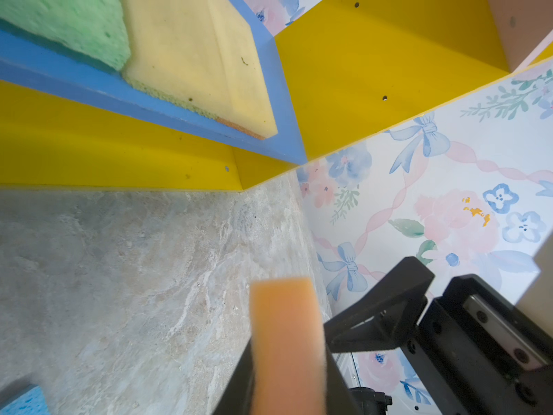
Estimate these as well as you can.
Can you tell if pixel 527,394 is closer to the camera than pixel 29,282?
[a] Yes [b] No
a
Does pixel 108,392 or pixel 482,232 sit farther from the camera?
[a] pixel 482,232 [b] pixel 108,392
a
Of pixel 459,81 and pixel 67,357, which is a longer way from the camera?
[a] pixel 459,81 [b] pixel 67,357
a
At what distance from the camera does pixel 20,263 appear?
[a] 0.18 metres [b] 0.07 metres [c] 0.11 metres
a
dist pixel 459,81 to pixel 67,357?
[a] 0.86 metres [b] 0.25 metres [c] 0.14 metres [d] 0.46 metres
d
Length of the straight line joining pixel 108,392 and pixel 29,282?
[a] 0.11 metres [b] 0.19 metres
a
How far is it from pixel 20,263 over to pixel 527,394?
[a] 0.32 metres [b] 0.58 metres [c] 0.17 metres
a
